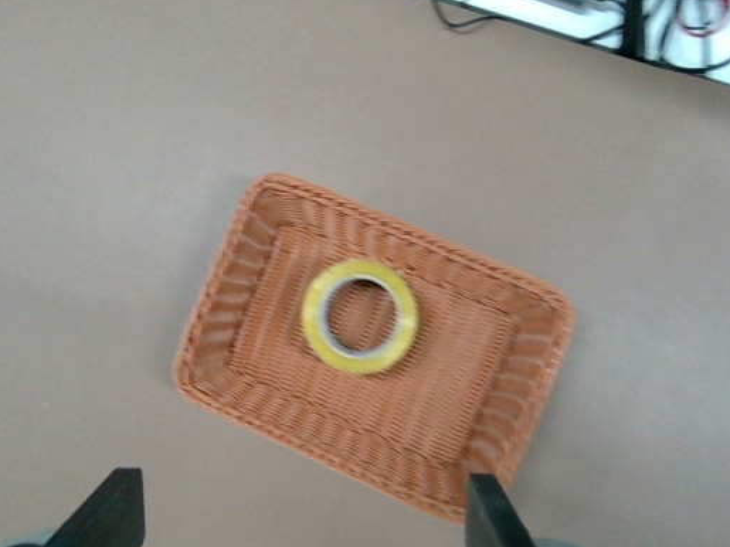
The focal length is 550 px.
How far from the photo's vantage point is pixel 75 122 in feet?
2.04

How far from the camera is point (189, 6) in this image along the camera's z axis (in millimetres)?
629

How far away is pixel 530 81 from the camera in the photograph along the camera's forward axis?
24.09 inches

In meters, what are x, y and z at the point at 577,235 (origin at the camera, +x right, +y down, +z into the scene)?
(0.226, -0.040, 0.597)

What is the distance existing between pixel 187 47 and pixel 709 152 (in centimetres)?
58.2

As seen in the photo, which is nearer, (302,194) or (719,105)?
(302,194)

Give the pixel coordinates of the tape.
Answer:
(363, 363)

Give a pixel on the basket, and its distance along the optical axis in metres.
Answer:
[267, 376], 0.591 metres

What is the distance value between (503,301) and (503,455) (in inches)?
6.00

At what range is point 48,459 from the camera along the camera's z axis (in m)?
0.59

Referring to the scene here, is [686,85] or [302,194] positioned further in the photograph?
[686,85]

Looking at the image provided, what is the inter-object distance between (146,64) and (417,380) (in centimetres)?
46.9

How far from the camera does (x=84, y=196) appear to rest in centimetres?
61.5

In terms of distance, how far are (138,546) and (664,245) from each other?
0.60 m

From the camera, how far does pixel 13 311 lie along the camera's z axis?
607mm

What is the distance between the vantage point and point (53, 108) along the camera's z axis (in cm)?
62.4

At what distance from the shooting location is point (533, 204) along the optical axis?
1.972 ft

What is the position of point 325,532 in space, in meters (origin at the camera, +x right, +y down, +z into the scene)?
(-0.043, 0.280, 0.580)
